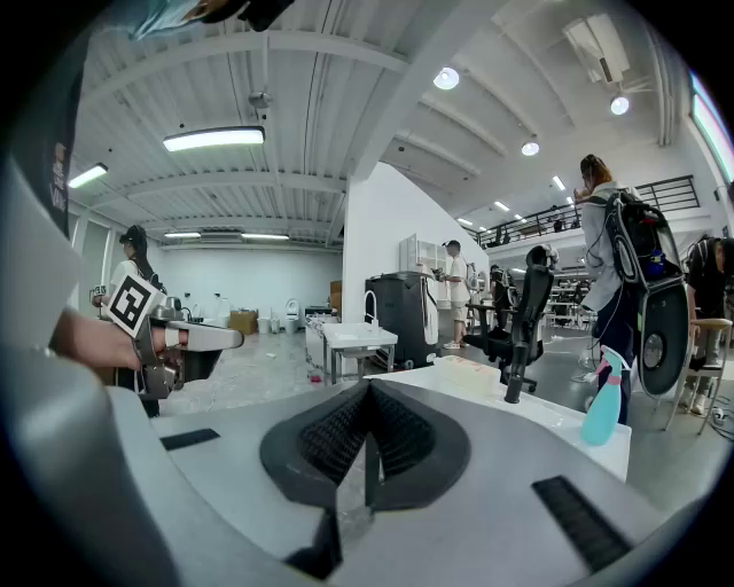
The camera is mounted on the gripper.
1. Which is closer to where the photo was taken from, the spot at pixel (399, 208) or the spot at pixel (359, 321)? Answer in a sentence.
Between the spot at pixel (399, 208) and the spot at pixel (359, 321), the one closer to the camera is the spot at pixel (359, 321).
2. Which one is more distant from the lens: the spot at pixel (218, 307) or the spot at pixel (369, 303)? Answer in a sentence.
Of the spot at pixel (218, 307) and the spot at pixel (369, 303), the camera is farther from the spot at pixel (218, 307).
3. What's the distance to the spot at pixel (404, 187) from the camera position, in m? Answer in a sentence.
Looking through the camera, the spot at pixel (404, 187) is about 3.36m away.
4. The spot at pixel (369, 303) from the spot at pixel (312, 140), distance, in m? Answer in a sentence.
The Euclidean distance from the spot at pixel (369, 303) to the spot at pixel (312, 140) measures 2.15m.
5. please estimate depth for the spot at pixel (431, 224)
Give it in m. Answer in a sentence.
Measured from the camera, the spot at pixel (431, 224) is 3.57m away.
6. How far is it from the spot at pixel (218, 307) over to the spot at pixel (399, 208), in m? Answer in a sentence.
The spot at pixel (399, 208) lies at a distance from the spot at pixel (218, 307) of about 5.47m.
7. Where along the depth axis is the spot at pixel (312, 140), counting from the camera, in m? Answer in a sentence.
Relative to the camera, the spot at pixel (312, 140) sits at a depth of 1.63m.
